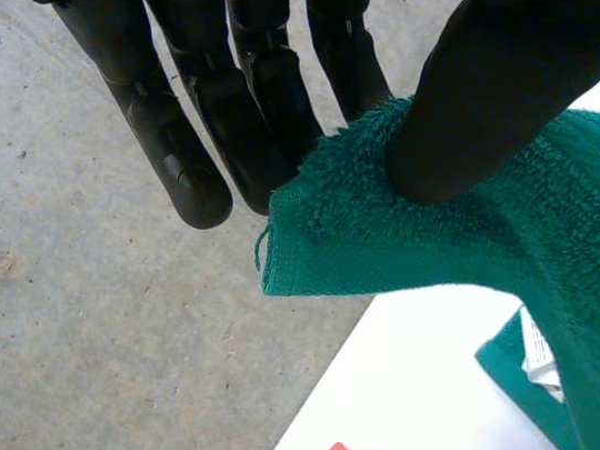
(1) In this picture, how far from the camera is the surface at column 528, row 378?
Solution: approximately 11 inches
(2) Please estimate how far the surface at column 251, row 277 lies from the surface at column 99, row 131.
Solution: approximately 11 inches
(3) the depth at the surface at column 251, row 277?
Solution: approximately 24 inches
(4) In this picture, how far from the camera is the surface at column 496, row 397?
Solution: approximately 12 inches
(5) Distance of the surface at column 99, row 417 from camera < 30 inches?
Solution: yep
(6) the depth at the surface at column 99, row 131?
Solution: approximately 23 inches
